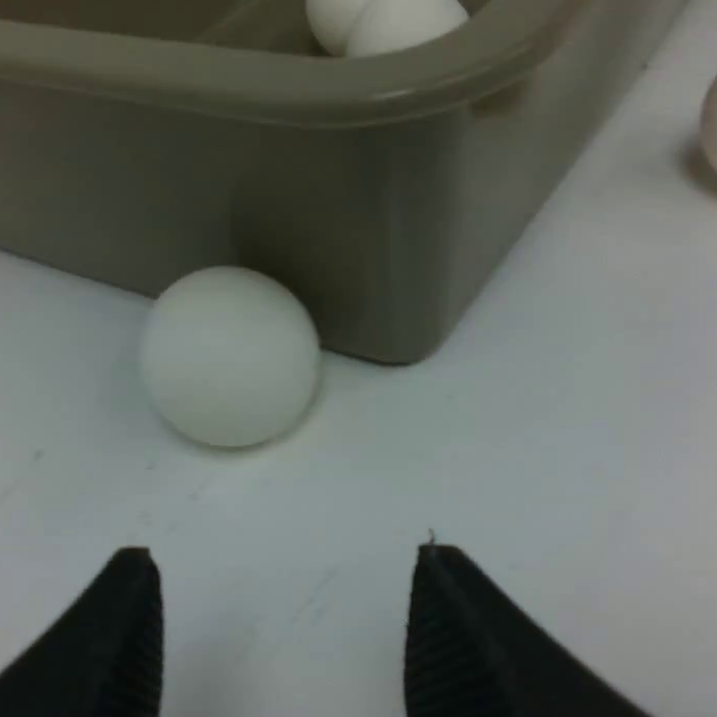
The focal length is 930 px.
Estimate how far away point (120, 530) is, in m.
0.186
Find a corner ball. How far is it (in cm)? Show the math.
Position in the image: (229, 356)
Endpoints: (201, 269), (258, 446)
Span in pixels = √((258 - 201)² + (446 - 269)²) = 186 px
Physical span ≈ 4.0 cm
Depth = focal length × physical span / span in pixels = 930 × 4.0 / 186 = 20.0 cm
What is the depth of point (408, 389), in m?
0.202
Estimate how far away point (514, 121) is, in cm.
18.4
